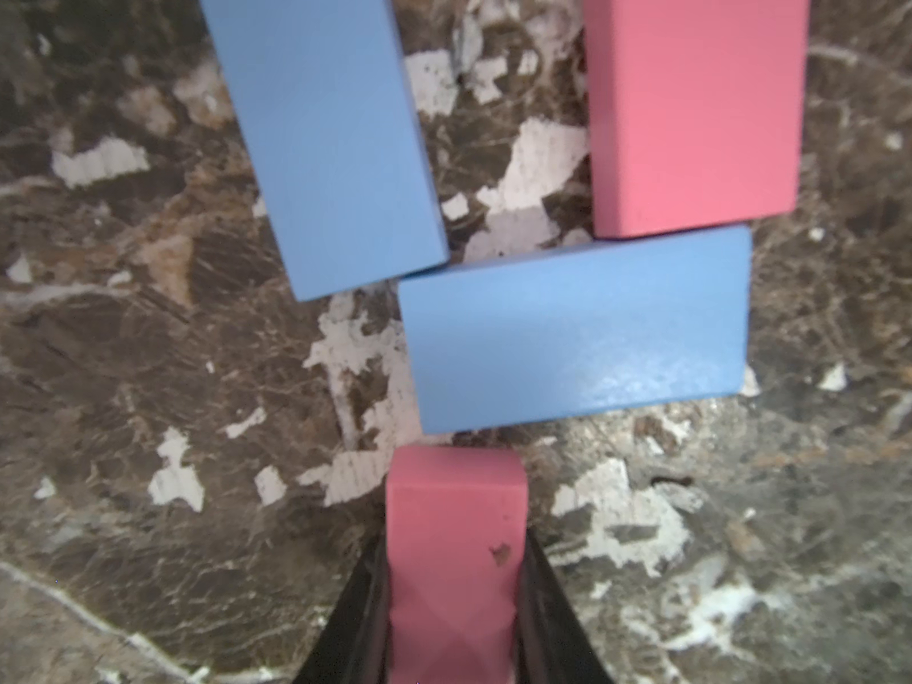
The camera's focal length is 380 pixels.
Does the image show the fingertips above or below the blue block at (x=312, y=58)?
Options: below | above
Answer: below
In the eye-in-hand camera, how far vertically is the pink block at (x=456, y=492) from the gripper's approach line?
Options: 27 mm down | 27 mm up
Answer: 27 mm up
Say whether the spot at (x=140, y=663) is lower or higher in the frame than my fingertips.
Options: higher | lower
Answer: lower
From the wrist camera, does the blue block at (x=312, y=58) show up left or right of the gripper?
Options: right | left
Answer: left
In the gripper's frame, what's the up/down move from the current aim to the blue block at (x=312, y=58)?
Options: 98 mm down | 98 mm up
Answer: 98 mm up
